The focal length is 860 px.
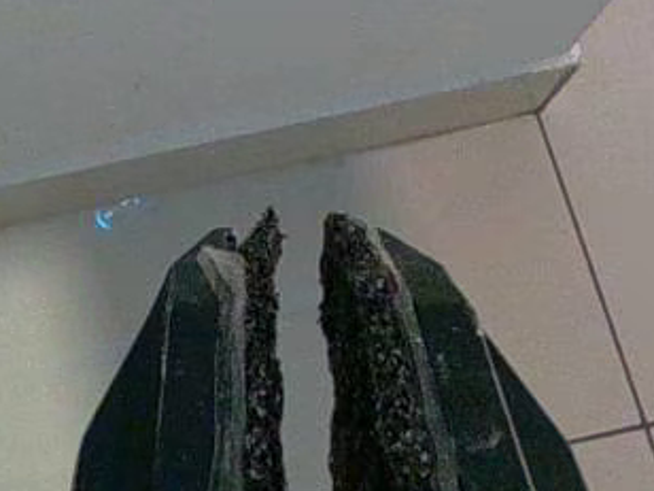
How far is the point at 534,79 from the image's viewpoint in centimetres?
72.9

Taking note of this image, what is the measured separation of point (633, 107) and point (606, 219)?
11.4 centimetres

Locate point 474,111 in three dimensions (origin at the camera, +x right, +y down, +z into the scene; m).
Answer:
(0.126, -0.117, 0.760)

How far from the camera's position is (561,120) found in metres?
0.808

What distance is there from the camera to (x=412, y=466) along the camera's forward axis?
2.92 inches

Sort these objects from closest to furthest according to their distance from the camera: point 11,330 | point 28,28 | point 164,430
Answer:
1. point 164,430
2. point 28,28
3. point 11,330

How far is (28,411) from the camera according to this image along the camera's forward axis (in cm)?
67.9

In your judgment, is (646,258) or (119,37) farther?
(646,258)

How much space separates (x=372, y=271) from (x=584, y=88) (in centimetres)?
77.4

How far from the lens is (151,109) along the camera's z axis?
578mm

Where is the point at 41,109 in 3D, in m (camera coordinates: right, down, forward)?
(-0.185, -0.088, 0.535)

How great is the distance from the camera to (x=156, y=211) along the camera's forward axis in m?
0.729

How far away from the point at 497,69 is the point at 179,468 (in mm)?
658

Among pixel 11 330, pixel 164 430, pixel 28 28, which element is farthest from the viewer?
pixel 11 330

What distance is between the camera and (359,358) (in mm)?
86

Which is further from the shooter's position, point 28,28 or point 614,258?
point 614,258

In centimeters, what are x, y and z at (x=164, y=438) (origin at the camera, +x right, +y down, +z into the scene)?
(-1.4, 1.6, 7.2)

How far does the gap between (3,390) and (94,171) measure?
0.194 meters

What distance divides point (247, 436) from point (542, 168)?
0.750m

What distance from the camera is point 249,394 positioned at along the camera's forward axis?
79 mm

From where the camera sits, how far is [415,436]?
2.99 inches

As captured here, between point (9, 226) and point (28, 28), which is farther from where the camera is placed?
point (9, 226)

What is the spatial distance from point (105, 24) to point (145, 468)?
0.422 metres
